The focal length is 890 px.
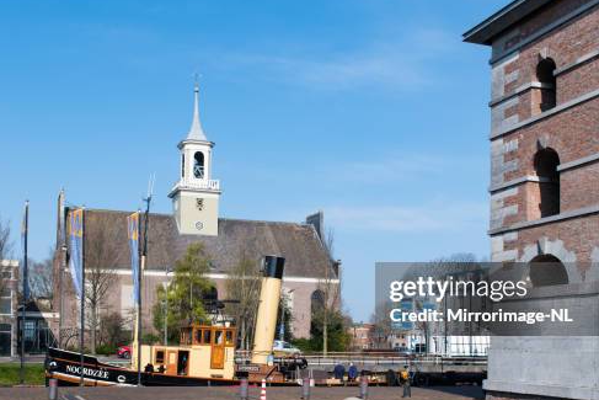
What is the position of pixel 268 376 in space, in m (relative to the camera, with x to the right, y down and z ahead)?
(-1.40, 8.03, 40.63)

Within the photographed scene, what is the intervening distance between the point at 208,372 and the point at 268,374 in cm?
297

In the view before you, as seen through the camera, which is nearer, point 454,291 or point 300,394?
point 300,394

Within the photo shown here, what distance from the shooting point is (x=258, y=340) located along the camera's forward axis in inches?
1699

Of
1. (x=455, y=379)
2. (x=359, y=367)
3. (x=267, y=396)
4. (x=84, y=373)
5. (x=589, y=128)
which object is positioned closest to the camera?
(x=589, y=128)

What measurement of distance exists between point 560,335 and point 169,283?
57.5m

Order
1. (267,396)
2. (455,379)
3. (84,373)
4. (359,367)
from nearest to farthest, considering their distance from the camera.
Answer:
(267,396), (84,373), (455,379), (359,367)

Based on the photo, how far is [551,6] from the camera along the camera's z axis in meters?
27.4

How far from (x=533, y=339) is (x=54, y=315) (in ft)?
192

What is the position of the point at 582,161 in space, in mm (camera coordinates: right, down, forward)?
(8028, -1081, 25295)

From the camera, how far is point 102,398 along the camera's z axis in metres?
29.2

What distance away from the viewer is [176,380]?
38.6 meters

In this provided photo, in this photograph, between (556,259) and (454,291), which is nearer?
(556,259)

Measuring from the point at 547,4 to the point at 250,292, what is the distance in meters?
51.3

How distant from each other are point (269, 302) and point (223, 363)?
14.6 feet

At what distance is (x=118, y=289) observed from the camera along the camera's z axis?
262 ft

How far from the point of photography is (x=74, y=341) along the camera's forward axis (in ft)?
244

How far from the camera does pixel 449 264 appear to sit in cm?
7730

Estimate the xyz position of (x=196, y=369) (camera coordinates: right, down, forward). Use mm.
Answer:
(-4563, 7496, 39356)

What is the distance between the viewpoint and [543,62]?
28199 mm

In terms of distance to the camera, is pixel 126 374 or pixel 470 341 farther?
pixel 470 341

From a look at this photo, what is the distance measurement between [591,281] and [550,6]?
8702mm

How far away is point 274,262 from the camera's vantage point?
42.7 m
